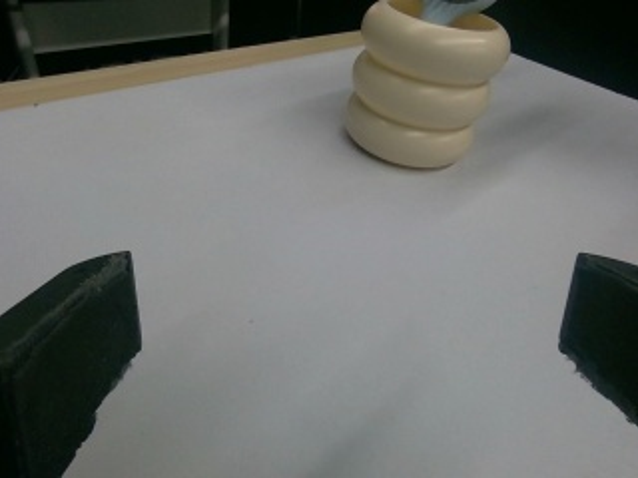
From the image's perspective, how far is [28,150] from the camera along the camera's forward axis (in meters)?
0.265

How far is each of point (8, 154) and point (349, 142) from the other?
23.1cm

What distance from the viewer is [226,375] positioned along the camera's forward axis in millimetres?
174

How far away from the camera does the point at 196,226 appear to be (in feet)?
0.780

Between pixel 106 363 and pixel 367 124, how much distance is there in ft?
0.893

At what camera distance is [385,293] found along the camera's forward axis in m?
0.224

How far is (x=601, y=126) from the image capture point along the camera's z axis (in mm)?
460

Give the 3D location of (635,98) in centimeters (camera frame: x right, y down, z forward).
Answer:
(44.2, -19.7, 60.9)

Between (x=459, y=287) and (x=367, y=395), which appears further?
(x=459, y=287)

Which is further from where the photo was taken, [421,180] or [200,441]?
[421,180]

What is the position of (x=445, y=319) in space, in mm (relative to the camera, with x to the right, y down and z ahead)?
(63, 40, 217)

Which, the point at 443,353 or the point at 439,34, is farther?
the point at 439,34

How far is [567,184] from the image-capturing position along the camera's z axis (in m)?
0.349

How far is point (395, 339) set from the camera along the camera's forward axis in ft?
0.665

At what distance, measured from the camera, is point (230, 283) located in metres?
0.210

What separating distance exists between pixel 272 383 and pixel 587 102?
525 mm

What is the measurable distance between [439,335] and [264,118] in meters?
0.225

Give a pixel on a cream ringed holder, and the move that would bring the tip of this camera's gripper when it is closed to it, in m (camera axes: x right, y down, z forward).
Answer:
[427,84], offset (0.063, -0.107, 0.170)
